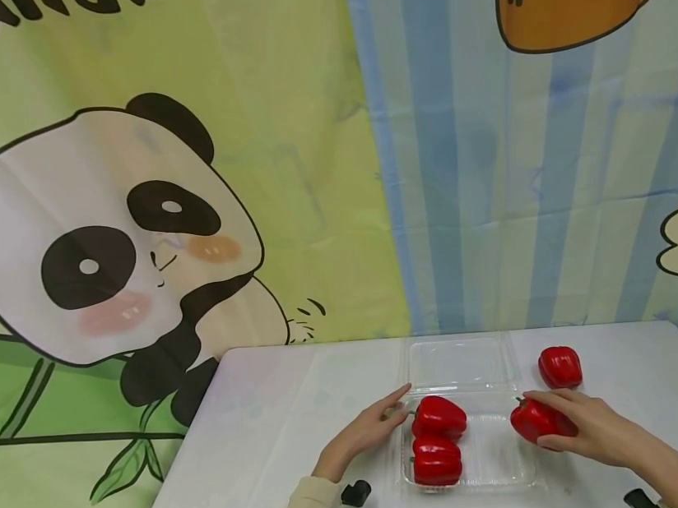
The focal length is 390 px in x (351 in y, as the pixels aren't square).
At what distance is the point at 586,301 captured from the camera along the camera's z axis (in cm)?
72.8

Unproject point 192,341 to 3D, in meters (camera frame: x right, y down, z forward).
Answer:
(-0.288, 0.194, 0.820)

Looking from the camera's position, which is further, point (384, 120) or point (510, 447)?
point (510, 447)

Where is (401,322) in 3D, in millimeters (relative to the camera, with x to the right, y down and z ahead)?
(135, 164, 822)

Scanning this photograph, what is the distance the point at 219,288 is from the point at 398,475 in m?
0.51

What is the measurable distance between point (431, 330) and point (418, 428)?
0.25m

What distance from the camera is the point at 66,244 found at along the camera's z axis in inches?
24.24

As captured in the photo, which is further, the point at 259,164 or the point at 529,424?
the point at 259,164

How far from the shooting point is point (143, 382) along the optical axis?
0.73 m

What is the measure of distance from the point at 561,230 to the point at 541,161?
15.9 centimetres

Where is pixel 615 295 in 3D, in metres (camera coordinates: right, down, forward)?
(0.563, 0.094, 0.714)

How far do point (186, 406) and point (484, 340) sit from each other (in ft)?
2.05

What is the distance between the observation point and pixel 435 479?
565 mm

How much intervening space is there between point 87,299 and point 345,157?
453 mm

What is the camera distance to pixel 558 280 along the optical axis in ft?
2.29

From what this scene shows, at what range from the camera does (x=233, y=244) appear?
2.422ft

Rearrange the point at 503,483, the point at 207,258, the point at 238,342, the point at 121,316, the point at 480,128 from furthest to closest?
the point at 238,342, the point at 207,258, the point at 121,316, the point at 503,483, the point at 480,128

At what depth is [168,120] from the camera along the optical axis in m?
0.60

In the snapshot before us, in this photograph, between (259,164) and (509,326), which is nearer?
(259,164)

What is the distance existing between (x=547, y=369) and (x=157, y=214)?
75.9cm

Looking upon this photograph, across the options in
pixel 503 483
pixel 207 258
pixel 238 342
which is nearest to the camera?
pixel 503 483

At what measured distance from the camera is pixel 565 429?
47.7 centimetres

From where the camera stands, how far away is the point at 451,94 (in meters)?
0.50
